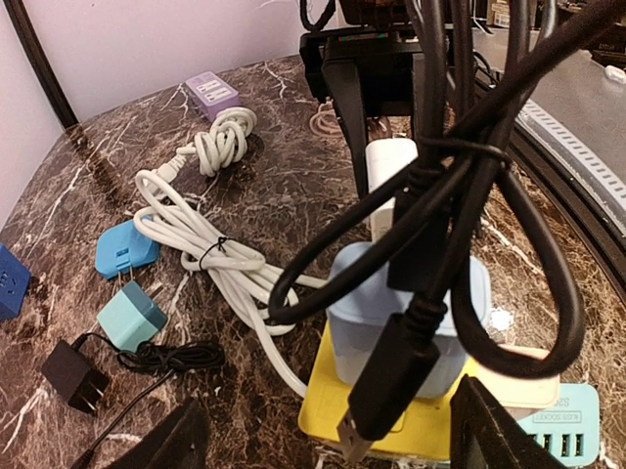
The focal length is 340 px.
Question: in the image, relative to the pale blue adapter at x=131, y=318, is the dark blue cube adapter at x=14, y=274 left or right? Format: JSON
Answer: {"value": "left"}

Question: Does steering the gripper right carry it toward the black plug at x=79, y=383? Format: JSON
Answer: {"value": false}

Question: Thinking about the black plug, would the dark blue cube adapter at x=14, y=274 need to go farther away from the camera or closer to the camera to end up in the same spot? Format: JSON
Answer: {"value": "closer"}

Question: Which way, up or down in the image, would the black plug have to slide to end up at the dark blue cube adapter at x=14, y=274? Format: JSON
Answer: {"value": "up"}

